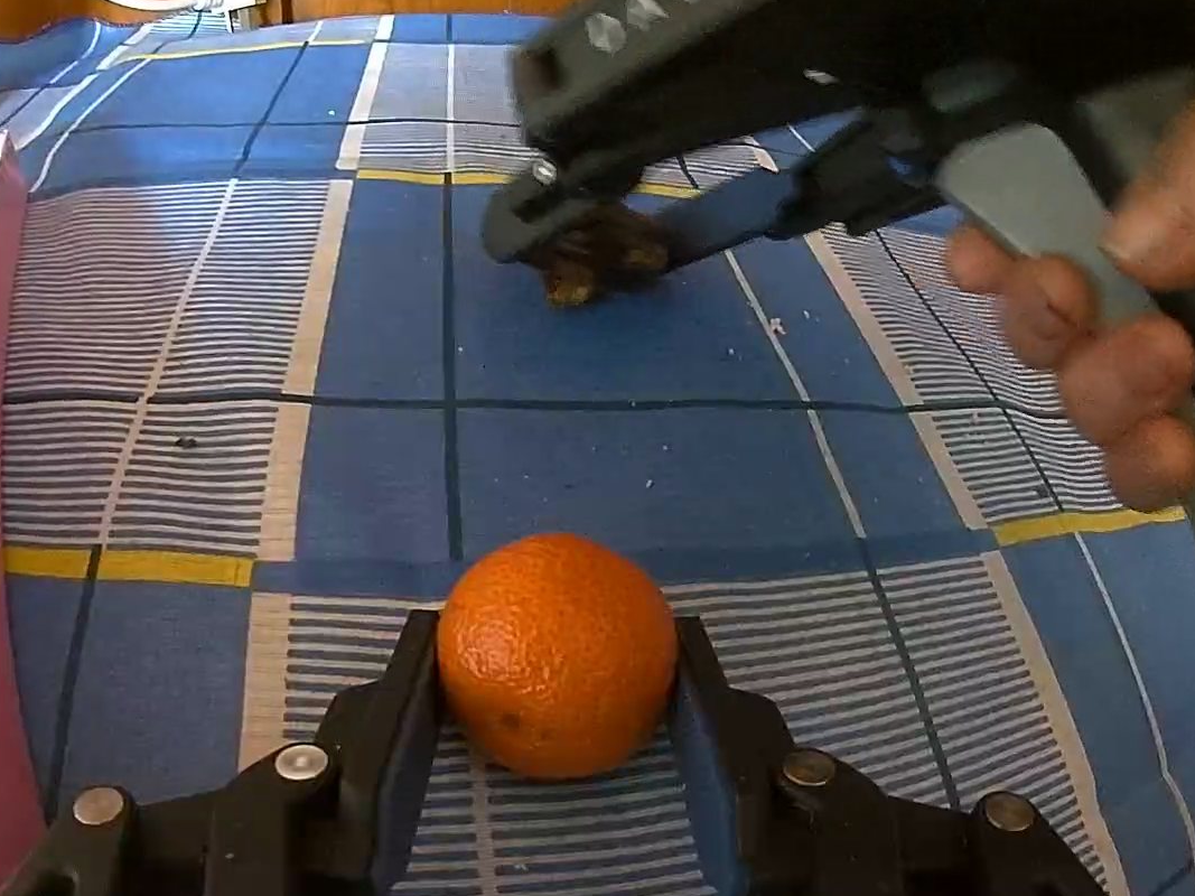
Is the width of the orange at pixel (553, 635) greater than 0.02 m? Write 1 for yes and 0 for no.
1
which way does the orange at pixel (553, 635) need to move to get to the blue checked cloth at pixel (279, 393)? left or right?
Left.
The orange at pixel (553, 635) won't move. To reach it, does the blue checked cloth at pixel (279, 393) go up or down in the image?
Down.
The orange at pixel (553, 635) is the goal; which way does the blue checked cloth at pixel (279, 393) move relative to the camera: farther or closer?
Closer.
